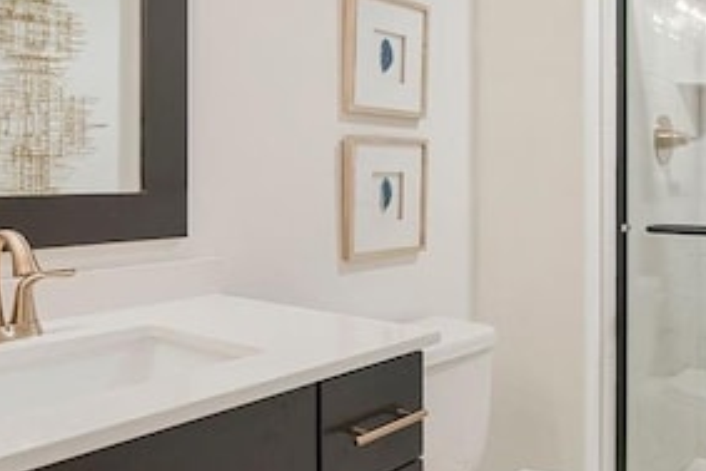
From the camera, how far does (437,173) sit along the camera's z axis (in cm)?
214

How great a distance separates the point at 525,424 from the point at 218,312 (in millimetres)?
1208

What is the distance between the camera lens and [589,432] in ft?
6.99

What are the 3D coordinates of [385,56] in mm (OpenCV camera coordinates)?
(84, -461, 1895)

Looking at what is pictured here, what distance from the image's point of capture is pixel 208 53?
1.51 m

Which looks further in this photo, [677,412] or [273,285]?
[677,412]

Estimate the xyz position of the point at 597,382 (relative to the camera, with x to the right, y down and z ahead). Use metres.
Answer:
(0.69, 0.41, 2.17)

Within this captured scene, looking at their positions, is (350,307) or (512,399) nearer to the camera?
(350,307)

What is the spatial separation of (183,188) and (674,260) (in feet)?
5.28

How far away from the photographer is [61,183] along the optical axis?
1311 millimetres

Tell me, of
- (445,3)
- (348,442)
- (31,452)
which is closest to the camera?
(31,452)

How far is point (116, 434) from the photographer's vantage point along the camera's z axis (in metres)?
0.77

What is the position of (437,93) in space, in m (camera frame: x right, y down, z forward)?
(0.24, -0.41, 2.12)

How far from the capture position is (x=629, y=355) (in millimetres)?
2269

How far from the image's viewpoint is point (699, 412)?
2.37 m

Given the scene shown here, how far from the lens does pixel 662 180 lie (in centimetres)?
233

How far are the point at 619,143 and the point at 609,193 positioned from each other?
152mm

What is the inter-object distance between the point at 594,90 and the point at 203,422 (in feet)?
5.33

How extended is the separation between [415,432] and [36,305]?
0.64m

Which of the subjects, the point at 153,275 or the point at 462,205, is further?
the point at 462,205

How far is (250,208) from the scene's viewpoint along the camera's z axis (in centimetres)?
162

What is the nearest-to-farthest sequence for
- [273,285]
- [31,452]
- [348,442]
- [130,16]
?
1. [31,452]
2. [348,442]
3. [130,16]
4. [273,285]

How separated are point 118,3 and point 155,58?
117mm
